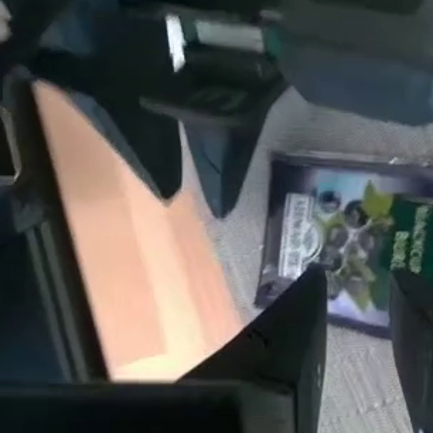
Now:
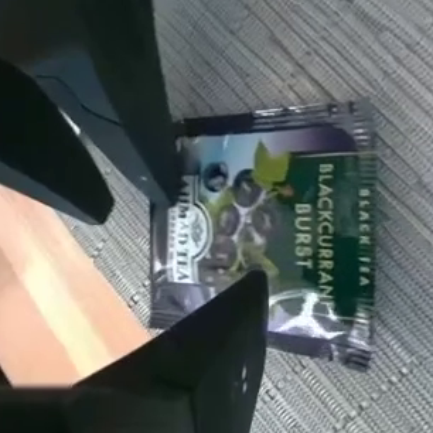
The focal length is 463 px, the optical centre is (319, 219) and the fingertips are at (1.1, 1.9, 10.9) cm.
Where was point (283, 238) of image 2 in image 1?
[382, 255]
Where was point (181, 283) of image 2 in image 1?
[288, 278]
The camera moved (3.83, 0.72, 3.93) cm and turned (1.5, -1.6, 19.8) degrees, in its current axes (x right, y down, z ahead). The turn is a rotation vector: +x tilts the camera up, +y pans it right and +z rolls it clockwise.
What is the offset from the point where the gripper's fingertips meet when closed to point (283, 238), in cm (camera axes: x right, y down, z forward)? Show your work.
Match in image 1: (382, 255)
Lens distortion: small
With the camera's turn undone = (382, 255) rotated by (-1.5, 1.6, -19.8) degrees = (406, 241)
Parallax in x = 406 - 283 = 123 px
Pixels from centre = 406 - 319 = 87 px
Depth = (focal length * move right - pixels from centre * move ahead) / parallax = (463 * 3.83 - 87 * 3.93) / 123 = (1773.29 - 341.91) / 123 = 1431.38 / 123 = 11.6 cm
Right of the camera = (x - centre x) * depth / focal length = (283 - 319) * 11.6 / 463 = -0.9 cm
Down from the camera = (y - centre y) * depth / focal length = (238 - 219) * 11.6 / 463 = 0.5 cm
From the fingertips = (right, down, depth) - fingertips = (-0.9, 0.5, 11.6) - (1.1, 1.9, 10.9) = (-2.0, -1.4, 0.7) cm
Between the fingers? maybe
